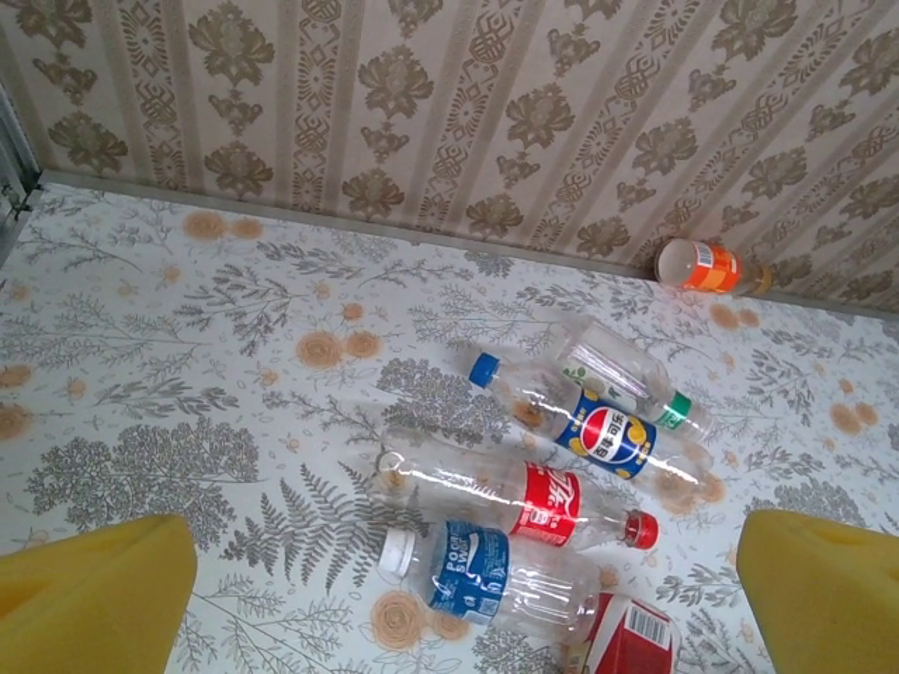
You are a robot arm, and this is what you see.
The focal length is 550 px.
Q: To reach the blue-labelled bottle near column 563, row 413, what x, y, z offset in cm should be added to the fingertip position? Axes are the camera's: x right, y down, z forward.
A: (9.5, 3.3, 39.0)
